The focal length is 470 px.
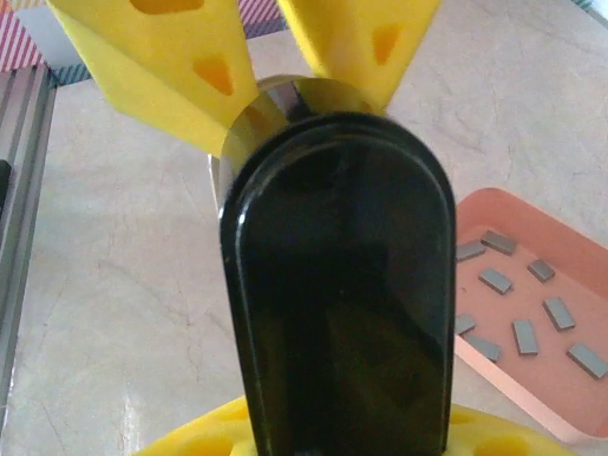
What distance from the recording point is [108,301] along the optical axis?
1.381 ft

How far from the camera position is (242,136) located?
0.214ft

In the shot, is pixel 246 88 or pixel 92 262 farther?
pixel 92 262

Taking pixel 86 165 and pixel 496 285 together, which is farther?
pixel 86 165

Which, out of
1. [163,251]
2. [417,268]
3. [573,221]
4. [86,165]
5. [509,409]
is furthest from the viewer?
[86,165]

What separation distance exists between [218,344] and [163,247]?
4.88 inches

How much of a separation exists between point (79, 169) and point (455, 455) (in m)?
0.560

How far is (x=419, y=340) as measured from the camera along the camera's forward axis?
63mm

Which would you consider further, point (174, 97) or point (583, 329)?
point (583, 329)

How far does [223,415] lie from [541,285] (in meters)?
0.351

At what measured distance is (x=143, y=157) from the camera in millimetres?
538

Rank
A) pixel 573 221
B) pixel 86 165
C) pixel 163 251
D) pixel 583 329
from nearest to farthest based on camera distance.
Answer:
pixel 583 329 < pixel 573 221 < pixel 163 251 < pixel 86 165

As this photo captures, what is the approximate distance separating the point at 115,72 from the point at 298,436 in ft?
0.198

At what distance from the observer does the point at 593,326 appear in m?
0.335

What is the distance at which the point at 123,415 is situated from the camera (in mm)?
352

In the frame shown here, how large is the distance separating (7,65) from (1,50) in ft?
0.077

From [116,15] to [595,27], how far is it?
2.228 feet

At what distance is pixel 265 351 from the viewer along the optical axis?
0.063 m

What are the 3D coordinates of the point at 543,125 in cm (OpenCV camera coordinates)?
(25.2, -10.8, 47.9)

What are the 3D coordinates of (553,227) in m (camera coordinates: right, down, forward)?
(0.196, -0.001, 0.354)

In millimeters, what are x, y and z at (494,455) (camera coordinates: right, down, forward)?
(28, 33, 64)

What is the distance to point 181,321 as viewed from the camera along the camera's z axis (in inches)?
15.59

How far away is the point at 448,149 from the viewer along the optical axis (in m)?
0.477
